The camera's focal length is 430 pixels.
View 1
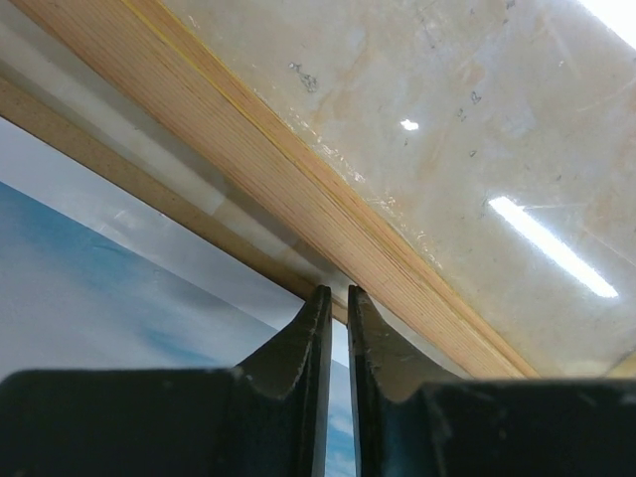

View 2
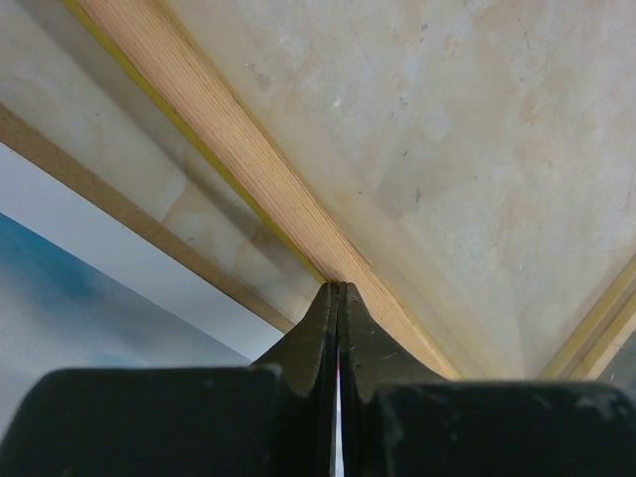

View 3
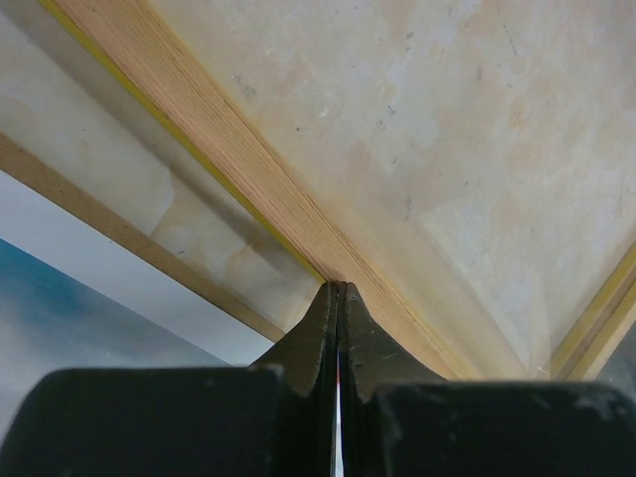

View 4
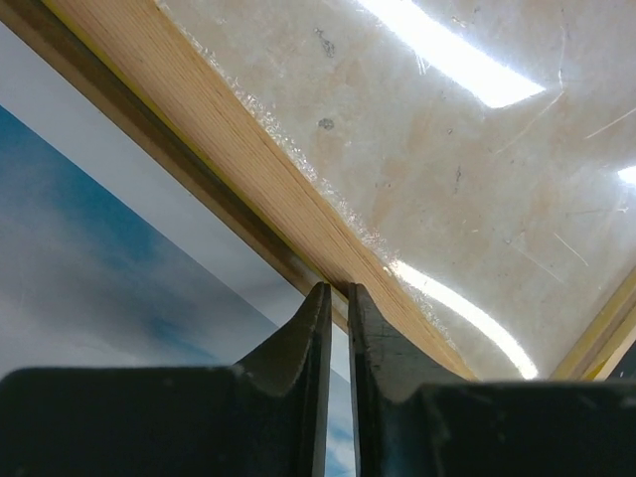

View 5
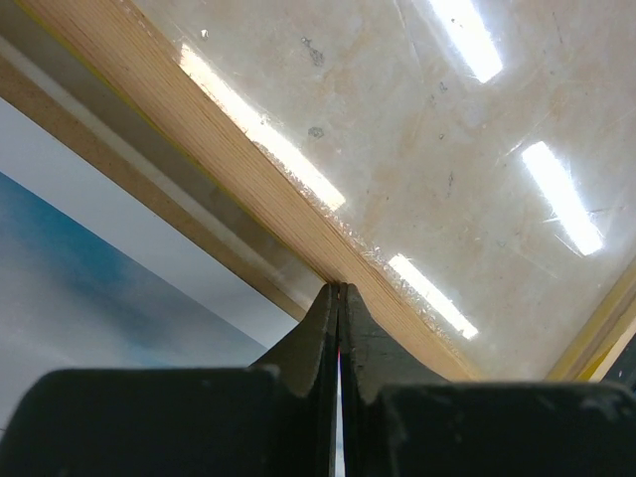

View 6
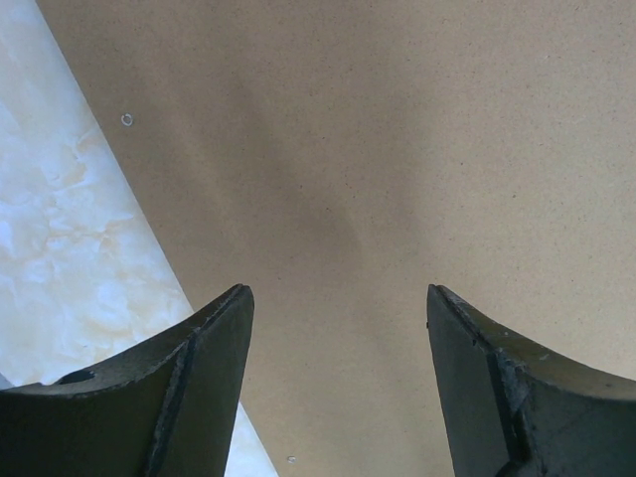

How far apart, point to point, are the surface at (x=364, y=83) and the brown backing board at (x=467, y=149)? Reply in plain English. The Euclidean distance from the surface at (x=364, y=83) to the brown backing board at (x=467, y=149) measures 5.1cm.
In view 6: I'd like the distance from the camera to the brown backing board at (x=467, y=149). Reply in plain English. From the lens, the brown backing board at (x=467, y=149) is about 17.6cm away.
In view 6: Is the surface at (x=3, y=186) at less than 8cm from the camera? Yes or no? no
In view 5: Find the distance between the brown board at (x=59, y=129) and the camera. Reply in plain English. In camera coordinates, the brown board at (x=59, y=129) has a depth of 11.3cm.
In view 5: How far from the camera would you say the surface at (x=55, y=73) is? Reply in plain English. The range from the camera to the surface at (x=55, y=73) is 11.1cm.
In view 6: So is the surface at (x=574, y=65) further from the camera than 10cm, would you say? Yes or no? yes
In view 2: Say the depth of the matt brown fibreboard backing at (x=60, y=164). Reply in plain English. The matt brown fibreboard backing at (x=60, y=164) lies at roughly 11.8cm from the camera.
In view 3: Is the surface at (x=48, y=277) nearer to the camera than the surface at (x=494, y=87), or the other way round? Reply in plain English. Of the surface at (x=494, y=87) and the surface at (x=48, y=277), the lower depth value goes to the surface at (x=48, y=277).
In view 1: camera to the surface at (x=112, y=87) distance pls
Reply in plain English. As far as I can tell, the surface at (x=112, y=87) is 10.9cm from the camera.
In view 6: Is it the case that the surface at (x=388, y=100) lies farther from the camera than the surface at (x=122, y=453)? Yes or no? yes
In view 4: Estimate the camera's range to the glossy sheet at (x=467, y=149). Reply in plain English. From where the picture was taken, the glossy sheet at (x=467, y=149) is about 18.2cm away.
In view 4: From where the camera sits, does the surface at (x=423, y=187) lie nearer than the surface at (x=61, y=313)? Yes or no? no
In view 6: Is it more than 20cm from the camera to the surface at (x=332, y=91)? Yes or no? no
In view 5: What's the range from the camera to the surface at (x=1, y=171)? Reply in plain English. In camera coordinates, the surface at (x=1, y=171) has a depth of 11.0cm.
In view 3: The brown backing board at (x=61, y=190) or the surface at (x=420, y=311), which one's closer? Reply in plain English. Between the brown backing board at (x=61, y=190) and the surface at (x=420, y=311), the nearer to the camera turns out to be the brown backing board at (x=61, y=190).
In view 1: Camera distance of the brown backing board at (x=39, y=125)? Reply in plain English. Relative to the camera, the brown backing board at (x=39, y=125) sits at a depth of 10.9cm.
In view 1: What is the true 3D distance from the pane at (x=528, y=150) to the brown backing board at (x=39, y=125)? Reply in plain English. The distance separating the pane at (x=528, y=150) and the brown backing board at (x=39, y=125) is roughly 15.3cm.
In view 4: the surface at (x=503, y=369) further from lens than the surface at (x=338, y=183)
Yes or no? yes
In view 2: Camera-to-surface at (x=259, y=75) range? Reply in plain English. The surface at (x=259, y=75) lies at roughly 13.6cm from the camera.
